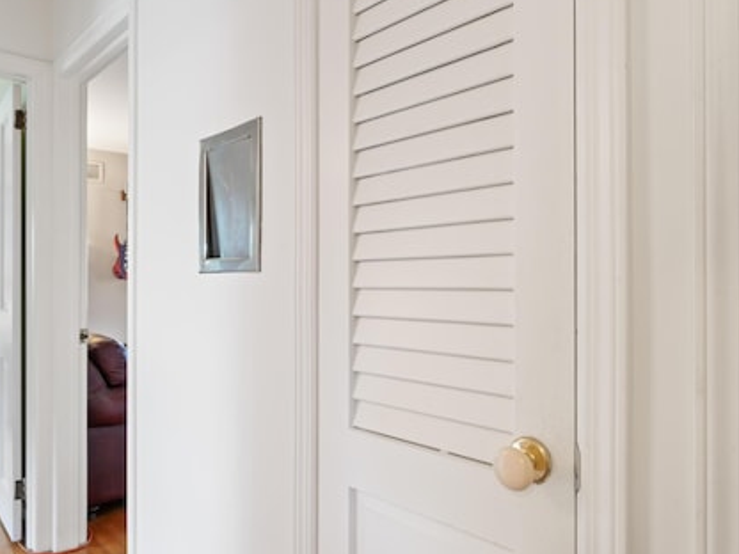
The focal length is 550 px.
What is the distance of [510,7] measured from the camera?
2.62 ft

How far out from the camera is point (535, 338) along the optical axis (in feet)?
2.47

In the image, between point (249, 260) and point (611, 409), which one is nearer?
point (611, 409)

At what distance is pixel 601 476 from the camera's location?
68 centimetres

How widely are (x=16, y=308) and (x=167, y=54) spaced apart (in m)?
1.48

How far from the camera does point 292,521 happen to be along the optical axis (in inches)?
44.6

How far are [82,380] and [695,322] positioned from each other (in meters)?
2.42

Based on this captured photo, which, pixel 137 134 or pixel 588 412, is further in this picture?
pixel 137 134

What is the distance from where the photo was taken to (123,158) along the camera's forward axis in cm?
508

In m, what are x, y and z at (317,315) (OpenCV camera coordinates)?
(-0.11, 0.08, 1.10)

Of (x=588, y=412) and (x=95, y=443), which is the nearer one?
(x=588, y=412)

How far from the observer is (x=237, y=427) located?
1.31m

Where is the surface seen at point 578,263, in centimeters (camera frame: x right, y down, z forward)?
(26, -2, 71)

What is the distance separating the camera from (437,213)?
0.89 metres

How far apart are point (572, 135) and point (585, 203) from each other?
0.09 metres

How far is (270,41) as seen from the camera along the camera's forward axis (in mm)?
1238

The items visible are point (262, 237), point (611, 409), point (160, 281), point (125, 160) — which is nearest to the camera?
point (611, 409)

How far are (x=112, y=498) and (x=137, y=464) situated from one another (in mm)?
1355

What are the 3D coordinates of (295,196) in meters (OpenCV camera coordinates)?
(-0.16, -0.17, 1.14)

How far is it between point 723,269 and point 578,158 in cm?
20

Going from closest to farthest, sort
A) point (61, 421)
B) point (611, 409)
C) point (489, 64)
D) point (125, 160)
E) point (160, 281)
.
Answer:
point (611, 409) < point (489, 64) < point (160, 281) < point (61, 421) < point (125, 160)

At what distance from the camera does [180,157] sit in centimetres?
155

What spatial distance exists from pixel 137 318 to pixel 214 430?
1.83 feet
